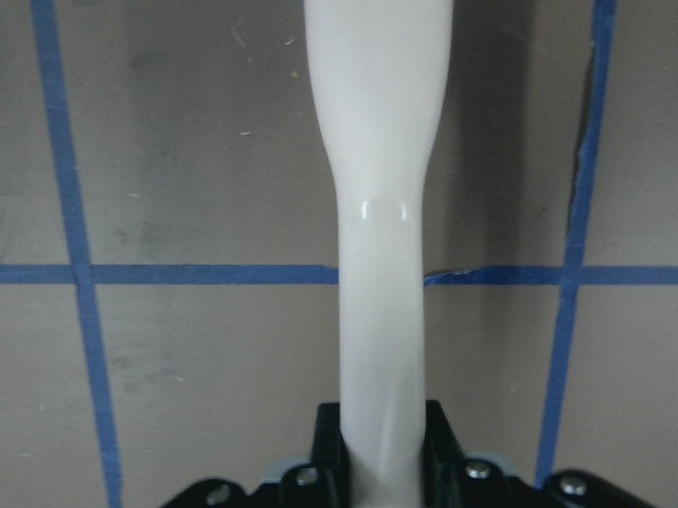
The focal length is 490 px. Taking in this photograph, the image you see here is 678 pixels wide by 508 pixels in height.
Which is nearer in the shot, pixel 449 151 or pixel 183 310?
pixel 449 151

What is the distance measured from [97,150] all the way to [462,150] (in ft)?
0.534

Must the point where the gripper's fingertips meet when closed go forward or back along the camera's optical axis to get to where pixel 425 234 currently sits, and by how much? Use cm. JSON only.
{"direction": "forward", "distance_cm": 7.2}

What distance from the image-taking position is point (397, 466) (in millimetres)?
133

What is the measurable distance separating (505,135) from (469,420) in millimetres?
148

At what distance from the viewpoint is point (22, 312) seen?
9.43 inches

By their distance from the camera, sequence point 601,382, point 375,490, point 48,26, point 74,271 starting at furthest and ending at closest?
point 601,382
point 74,271
point 48,26
point 375,490

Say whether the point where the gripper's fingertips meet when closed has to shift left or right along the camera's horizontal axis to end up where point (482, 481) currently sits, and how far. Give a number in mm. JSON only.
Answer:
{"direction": "right", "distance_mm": 19}

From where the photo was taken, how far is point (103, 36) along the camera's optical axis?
206 millimetres

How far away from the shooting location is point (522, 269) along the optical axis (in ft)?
0.779

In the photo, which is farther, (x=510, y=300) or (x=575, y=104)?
(x=510, y=300)

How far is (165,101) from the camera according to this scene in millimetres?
214

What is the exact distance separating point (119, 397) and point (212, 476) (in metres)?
0.067

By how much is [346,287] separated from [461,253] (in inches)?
4.38

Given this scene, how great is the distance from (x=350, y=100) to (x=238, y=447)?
0.201 metres

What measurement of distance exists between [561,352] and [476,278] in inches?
2.45

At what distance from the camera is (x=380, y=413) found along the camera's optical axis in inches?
5.25

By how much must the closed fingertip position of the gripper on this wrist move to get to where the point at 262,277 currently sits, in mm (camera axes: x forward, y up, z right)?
(77, 47, -50)

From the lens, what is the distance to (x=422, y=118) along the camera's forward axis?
0.142 meters

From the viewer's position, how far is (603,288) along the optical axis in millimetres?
241

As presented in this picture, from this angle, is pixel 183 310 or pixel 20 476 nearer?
pixel 183 310

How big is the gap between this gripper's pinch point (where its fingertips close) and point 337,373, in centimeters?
9.3

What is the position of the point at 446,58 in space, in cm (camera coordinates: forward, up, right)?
(15.3, 6.1, 3.3)

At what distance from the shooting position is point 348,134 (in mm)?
138

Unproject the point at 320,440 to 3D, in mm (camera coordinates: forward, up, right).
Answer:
(133, -50, -5)

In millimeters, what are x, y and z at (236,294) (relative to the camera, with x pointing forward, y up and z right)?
(239, -19, -50)

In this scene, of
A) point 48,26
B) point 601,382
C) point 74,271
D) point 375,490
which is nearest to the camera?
point 375,490
